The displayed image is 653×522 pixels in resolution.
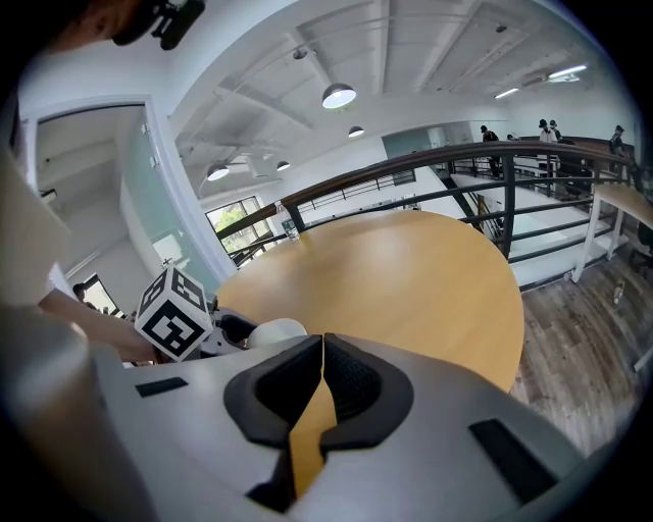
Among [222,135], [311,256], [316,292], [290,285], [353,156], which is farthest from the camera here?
[353,156]

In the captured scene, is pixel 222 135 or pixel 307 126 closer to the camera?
pixel 222 135

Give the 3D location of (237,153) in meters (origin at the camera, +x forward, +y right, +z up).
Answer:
(3.258, -2.320, 2.690)

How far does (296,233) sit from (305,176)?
6.19 m

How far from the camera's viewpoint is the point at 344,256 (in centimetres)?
46.5

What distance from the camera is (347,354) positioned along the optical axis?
72 millimetres

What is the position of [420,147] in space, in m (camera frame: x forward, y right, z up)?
(4.915, 3.907, 4.456)

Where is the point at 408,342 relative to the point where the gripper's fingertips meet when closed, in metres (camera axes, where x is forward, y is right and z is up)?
(0.073, 0.121, -0.066)

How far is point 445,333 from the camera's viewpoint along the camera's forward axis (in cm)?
16.4

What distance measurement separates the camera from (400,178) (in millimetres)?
5484

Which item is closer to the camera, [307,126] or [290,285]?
[290,285]

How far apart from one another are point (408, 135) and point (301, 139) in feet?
14.28

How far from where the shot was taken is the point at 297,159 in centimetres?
577.8

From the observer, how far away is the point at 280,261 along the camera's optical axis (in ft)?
2.08

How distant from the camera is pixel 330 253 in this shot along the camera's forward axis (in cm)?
52.3

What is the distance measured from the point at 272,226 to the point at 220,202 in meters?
2.07

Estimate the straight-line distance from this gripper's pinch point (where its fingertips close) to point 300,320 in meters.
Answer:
0.21

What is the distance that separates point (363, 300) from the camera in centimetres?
28.2

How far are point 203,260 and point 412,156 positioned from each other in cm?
157.5

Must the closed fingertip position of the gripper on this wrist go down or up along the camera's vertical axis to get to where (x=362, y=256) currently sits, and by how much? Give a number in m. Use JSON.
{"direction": "up", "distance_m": 0.051}

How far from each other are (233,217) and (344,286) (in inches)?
236.32

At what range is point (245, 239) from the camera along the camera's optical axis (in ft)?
17.30

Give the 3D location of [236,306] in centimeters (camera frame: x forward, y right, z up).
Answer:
(43.9, -28.7, -16.3)

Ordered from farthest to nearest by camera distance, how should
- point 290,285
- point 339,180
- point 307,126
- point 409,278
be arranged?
point 307,126
point 339,180
point 290,285
point 409,278

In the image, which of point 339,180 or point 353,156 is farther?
point 353,156

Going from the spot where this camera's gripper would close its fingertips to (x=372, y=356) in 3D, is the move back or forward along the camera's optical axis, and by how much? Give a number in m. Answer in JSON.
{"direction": "back", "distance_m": 0.040}

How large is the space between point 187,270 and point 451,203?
4.83 m
